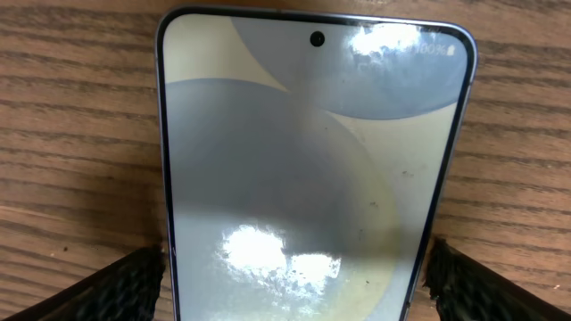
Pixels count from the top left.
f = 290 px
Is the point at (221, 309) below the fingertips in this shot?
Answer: Yes
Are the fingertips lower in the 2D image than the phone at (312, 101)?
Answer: Yes
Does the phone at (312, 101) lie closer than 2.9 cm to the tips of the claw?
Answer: No
